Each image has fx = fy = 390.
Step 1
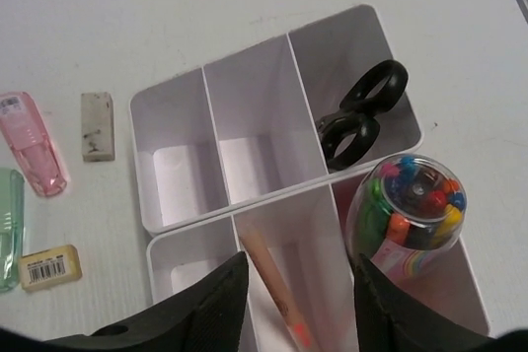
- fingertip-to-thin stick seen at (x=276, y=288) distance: 77mm
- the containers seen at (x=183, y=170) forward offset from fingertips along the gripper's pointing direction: 137mm
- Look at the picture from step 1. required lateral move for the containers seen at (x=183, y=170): left
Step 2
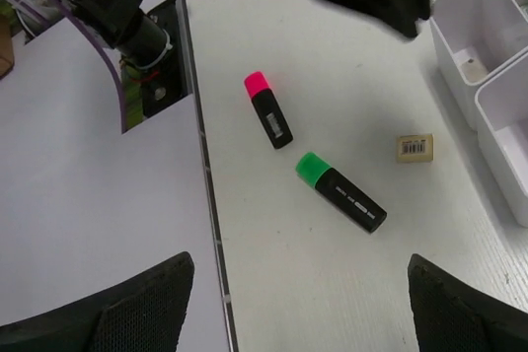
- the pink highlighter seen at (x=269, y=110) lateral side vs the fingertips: left
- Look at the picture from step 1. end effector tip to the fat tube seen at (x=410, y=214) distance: 47mm
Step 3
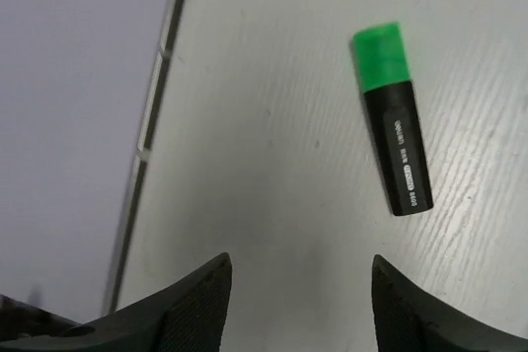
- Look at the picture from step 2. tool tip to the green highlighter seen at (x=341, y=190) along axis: 169mm
